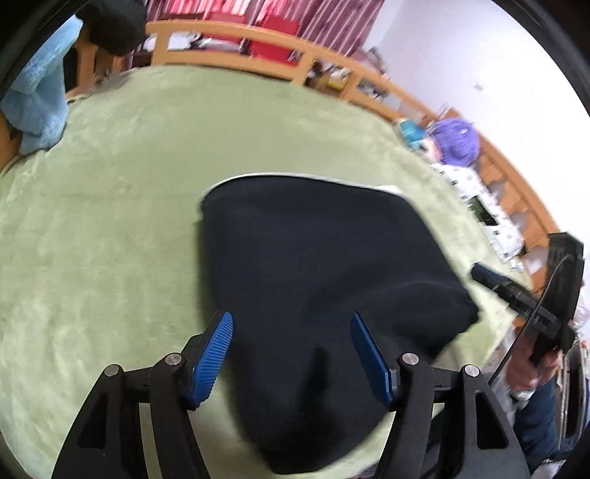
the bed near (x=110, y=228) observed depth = 8.2 inches
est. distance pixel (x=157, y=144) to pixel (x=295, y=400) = 17.0 inches
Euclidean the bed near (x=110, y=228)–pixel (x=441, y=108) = 80.6 inches
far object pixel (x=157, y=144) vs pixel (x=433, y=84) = pixel (x=433, y=84)
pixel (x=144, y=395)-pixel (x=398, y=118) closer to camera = pixel (x=144, y=395)
